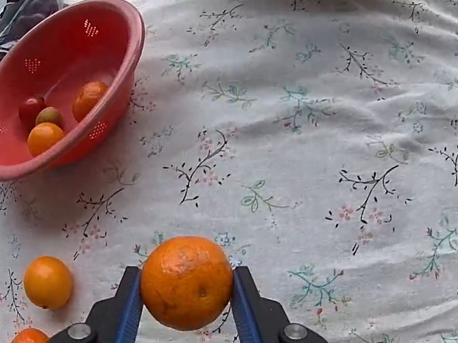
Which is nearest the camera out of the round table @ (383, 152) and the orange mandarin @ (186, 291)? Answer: the orange mandarin
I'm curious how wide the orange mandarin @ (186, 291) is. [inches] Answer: 1.4 in
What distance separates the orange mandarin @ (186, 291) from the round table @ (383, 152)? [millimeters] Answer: 162 mm
